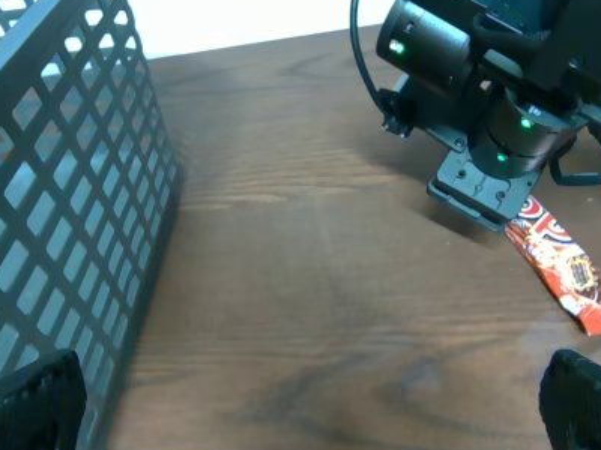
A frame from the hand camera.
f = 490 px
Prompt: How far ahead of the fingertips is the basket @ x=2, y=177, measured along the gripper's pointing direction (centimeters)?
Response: Around 15.1 centimeters

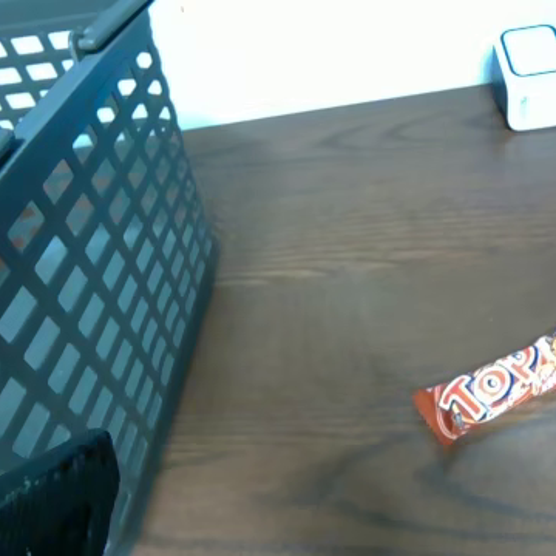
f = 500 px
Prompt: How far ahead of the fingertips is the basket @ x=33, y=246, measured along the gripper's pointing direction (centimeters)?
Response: Around 15.0 centimeters

